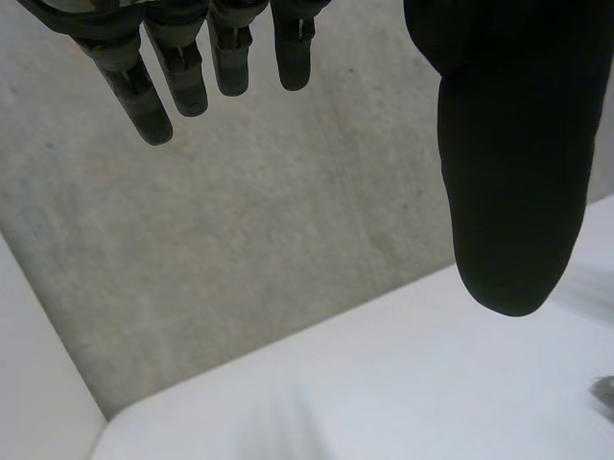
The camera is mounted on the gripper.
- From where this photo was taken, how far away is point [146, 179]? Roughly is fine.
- 63 centimetres
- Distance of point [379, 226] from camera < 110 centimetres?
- Yes
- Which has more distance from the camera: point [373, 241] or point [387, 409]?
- Point [373, 241]
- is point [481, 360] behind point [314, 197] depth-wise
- No
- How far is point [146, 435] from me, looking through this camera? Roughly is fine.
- 59 centimetres
